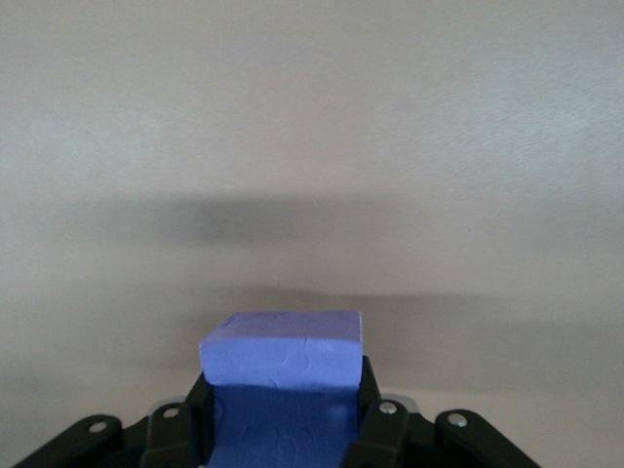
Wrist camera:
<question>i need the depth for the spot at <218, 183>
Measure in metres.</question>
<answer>0.238</answer>
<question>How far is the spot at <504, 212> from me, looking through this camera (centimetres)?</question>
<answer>21.0</answer>
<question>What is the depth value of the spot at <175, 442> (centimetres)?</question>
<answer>9.5</answer>
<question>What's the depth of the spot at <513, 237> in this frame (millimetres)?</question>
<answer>211</answer>
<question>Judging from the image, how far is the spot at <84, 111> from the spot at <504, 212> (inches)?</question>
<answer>10.6</answer>
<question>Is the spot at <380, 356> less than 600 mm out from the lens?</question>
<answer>yes</answer>
